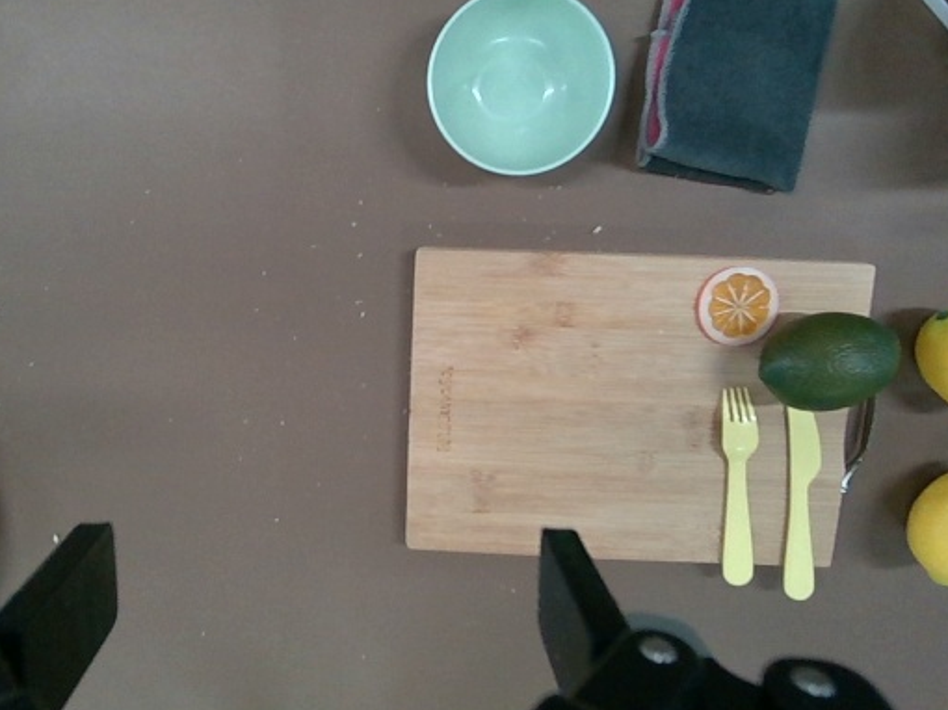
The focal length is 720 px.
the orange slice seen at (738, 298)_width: 5.7 cm
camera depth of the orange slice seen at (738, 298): 51.3 cm
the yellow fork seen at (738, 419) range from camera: 52.3 cm
